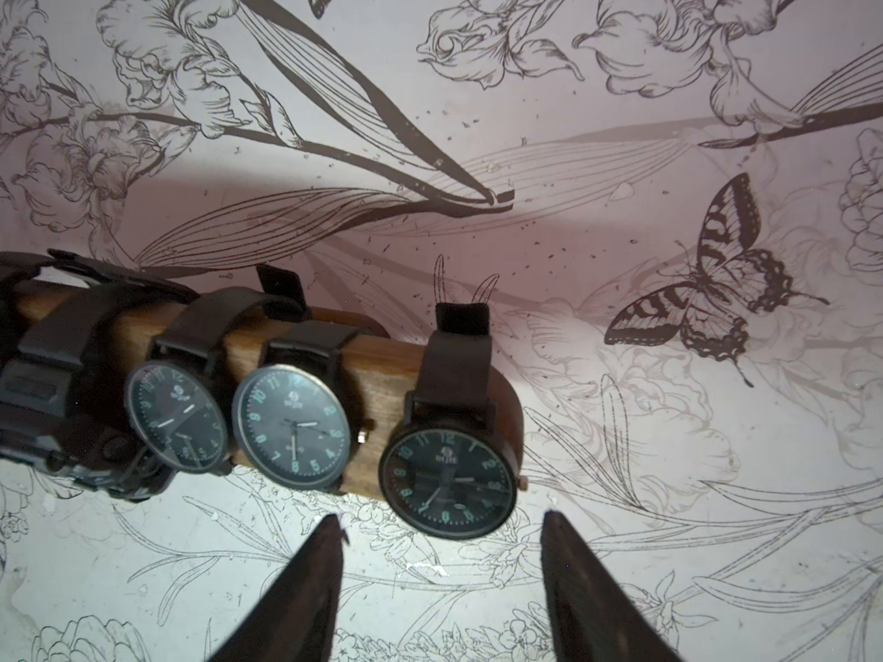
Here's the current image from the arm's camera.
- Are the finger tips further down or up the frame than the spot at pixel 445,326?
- The finger tips are further down in the frame.
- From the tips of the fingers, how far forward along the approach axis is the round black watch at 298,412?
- I'd say 0.028 meters.
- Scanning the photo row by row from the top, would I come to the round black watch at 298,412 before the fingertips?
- Yes.
